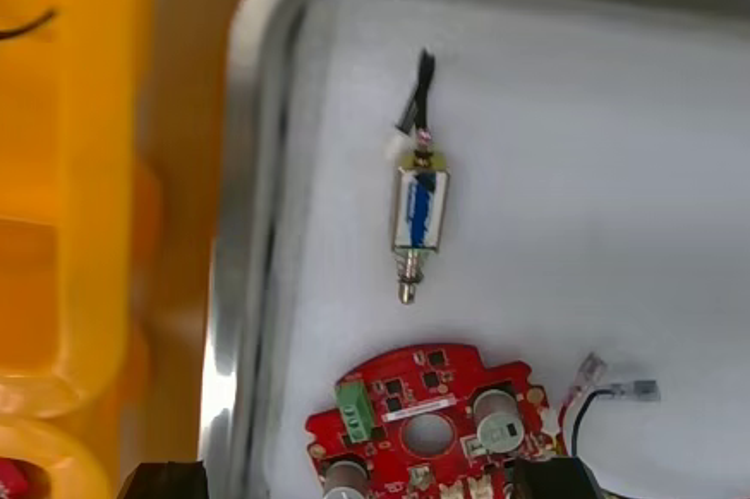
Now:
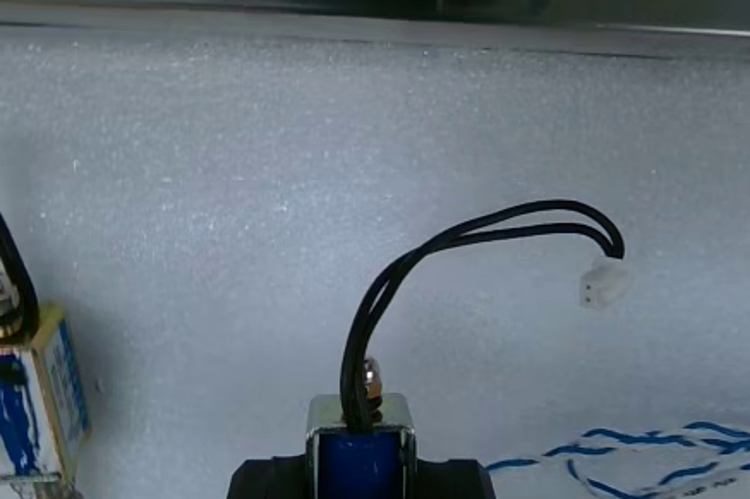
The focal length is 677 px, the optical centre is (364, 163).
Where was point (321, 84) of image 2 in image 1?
[613, 43]
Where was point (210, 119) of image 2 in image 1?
[548, 56]
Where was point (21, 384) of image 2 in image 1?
[431, 192]
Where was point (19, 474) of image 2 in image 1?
[412, 245]
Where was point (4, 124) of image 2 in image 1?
[433, 46]
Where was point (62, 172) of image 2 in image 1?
[458, 77]
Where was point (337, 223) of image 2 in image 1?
[602, 123]
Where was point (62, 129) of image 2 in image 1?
[465, 53]
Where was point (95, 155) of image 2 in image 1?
[479, 69]
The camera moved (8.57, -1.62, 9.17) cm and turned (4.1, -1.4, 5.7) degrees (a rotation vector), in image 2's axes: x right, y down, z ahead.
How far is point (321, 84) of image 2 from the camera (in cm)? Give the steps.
Match in image 1: (613, 43)
Lens distortion: small
Corrected for the turn = (613, 43) rotated by (-4.1, 1.4, -5.7) degrees = (618, 67)
Shift in x = 618 - 321 = 297 px
Pixels from centre = 618 - 364 = 254 px
Depth = (focal length * move right - pixels from centre * move ahead) / shift = (677 * 8.57 - 254 * 9.17) / 297 = (5801.89 - 2329.18) / 297 = 3472.71 / 297 = 11.7 cm
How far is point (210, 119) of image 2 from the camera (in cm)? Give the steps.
Match in image 1: (548, 56)
Lens distortion: small
Corrected for the turn = (548, 56) rotated by (-4.1, 1.4, -5.7) degrees = (555, 86)
Shift in x = 555 - 210 = 345 px
Pixels from centre = 555 - 364 = 191 px
Depth = (focal length * move right - pixels from centre * move ahead) / shift = (677 * 8.57 - 191 * 9.17) / 345 = (5801.89 - 1751.47) / 345 = 4050.42 / 345 = 11.7 cm
